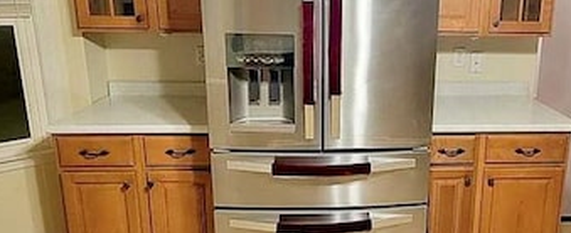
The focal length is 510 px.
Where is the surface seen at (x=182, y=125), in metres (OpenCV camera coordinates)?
(-0.42, 0.04, 2.26)

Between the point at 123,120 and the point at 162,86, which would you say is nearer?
the point at 123,120

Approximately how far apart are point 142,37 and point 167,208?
36.8 inches

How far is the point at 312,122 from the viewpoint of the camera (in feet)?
6.19

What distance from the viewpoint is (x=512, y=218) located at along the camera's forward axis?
2259 millimetres

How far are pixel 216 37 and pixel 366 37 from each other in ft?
1.74

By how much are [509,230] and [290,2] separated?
1.47m

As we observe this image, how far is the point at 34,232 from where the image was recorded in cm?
276

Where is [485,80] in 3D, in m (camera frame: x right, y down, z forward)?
(1.10, -0.20, 2.67)

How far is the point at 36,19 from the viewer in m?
2.58

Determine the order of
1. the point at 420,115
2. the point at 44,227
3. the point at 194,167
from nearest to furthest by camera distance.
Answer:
the point at 420,115, the point at 194,167, the point at 44,227

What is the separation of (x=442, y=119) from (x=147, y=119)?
4.30 ft

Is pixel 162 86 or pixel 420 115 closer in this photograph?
pixel 420 115

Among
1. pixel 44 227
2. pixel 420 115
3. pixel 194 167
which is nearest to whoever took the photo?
pixel 420 115

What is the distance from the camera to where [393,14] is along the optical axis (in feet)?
5.81

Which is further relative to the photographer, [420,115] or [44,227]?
[44,227]

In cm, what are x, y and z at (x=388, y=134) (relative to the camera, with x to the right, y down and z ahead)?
(40, 7, 192)

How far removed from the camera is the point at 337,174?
6.33 feet

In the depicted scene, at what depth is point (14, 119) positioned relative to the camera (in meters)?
2.66

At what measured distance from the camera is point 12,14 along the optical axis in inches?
100

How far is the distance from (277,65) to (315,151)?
36 centimetres

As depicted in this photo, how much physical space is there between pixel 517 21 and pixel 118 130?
186 cm

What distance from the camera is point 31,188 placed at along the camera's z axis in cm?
272
